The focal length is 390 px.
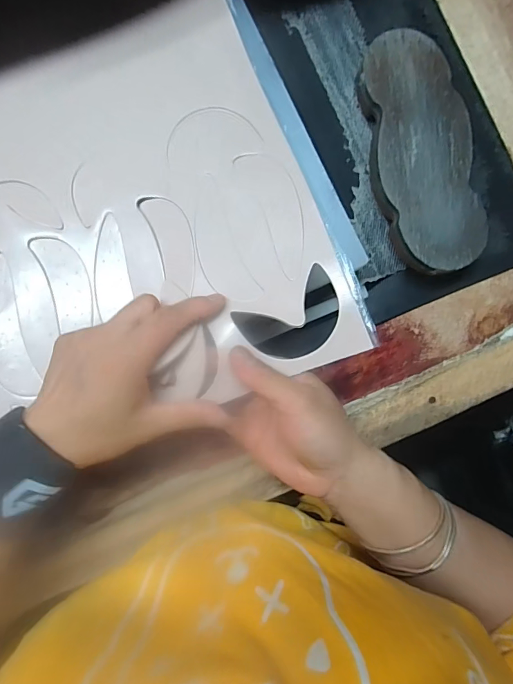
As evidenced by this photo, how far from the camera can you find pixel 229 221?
273mm

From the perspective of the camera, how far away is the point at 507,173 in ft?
1.122

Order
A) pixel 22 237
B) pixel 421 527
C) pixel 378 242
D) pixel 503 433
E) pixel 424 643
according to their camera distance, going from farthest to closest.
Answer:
pixel 503 433, pixel 378 242, pixel 22 237, pixel 421 527, pixel 424 643

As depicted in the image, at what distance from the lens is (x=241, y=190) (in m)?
0.277

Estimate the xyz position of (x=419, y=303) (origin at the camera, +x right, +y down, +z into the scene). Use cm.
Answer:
(13.9, -3.3, 33.7)

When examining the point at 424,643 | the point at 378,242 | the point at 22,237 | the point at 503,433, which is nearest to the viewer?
the point at 424,643

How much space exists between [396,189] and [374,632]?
0.288 m

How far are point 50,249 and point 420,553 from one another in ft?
1.031

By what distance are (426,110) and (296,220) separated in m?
0.157

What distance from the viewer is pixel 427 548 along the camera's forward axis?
0.244 m

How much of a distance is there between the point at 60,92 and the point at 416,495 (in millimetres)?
369

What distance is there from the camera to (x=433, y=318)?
0.339 metres

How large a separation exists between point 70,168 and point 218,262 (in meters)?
0.129

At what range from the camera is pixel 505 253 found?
0.338 meters

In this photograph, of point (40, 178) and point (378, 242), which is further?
point (378, 242)

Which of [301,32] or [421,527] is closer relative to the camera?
[421,527]

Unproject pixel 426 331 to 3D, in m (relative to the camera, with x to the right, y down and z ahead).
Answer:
(0.146, -0.009, 0.338)

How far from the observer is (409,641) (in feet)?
0.566

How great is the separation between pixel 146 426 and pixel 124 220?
14.6 centimetres

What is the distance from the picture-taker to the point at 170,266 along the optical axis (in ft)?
0.890

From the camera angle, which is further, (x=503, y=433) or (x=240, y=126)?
(x=503, y=433)

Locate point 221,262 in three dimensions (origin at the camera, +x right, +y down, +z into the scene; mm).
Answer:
(-24, -54, 266)

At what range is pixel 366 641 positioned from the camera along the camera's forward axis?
0.556 ft
